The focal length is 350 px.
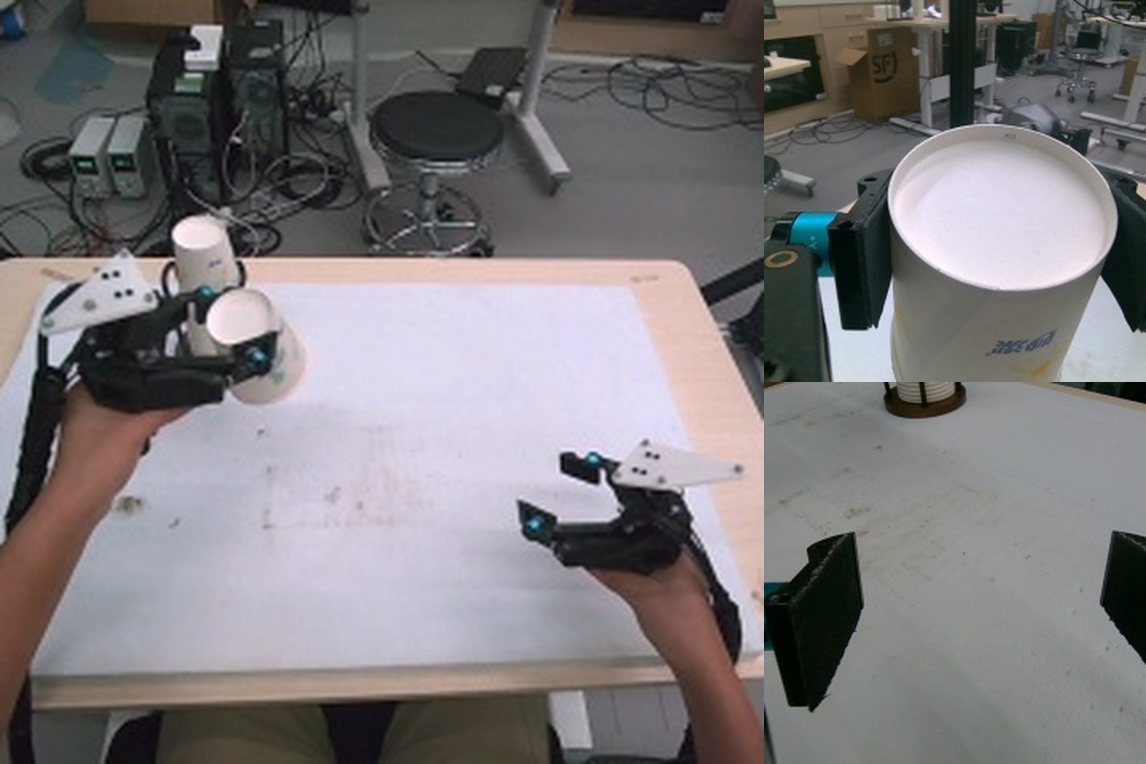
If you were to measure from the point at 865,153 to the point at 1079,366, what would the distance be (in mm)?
2060

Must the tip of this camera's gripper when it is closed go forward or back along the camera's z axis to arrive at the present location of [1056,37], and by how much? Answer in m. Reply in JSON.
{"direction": "forward", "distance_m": 4.157}

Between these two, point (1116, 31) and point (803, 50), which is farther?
point (1116, 31)

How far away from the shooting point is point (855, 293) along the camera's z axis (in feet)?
0.260

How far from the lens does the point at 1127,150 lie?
2.253m

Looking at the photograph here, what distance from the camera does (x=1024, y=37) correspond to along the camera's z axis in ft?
14.014

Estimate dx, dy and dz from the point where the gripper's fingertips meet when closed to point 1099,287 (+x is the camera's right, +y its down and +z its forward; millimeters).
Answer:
(156, 105, 285)

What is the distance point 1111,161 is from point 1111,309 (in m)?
1.949

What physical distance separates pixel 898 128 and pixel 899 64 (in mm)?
484

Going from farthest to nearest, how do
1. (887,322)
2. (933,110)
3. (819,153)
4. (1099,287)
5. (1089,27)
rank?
(1089,27), (933,110), (819,153), (1099,287), (887,322)

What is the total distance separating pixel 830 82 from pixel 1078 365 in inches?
112.45

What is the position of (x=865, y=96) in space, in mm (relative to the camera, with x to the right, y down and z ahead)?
(-674, -712, 2607)

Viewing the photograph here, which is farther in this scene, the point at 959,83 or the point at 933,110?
the point at 933,110

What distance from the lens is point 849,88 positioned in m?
2.898

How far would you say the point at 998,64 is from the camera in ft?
13.726

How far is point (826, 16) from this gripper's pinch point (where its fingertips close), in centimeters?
292.0

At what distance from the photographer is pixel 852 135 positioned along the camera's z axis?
2.473 metres

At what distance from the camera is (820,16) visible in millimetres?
2519

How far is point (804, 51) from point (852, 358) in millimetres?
2680

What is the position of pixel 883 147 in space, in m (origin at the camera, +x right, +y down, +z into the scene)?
(-0.470, -0.291, 2.311)

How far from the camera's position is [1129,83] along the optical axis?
125.13 inches

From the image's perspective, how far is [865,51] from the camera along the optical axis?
2416 mm

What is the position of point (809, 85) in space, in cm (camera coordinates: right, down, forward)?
(-110.3, -80.3, 263.2)

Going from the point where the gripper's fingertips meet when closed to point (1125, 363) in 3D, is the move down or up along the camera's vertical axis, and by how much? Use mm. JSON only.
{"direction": "down", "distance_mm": 153}

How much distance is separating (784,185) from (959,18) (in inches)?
49.50

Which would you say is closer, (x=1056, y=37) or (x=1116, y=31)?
(x=1056, y=37)

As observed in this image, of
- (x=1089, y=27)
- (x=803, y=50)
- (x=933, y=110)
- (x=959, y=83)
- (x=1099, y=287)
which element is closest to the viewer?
(x=1099, y=287)
